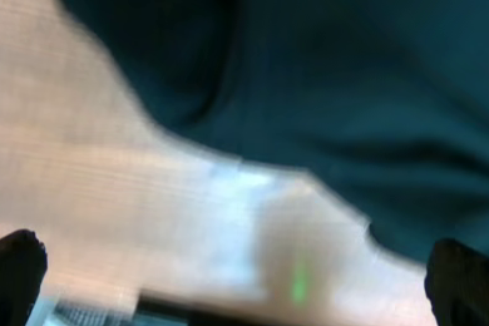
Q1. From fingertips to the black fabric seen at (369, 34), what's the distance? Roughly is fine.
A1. Approximately 12 cm.

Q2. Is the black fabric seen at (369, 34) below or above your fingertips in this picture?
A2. Above.

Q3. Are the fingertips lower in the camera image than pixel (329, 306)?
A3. No.

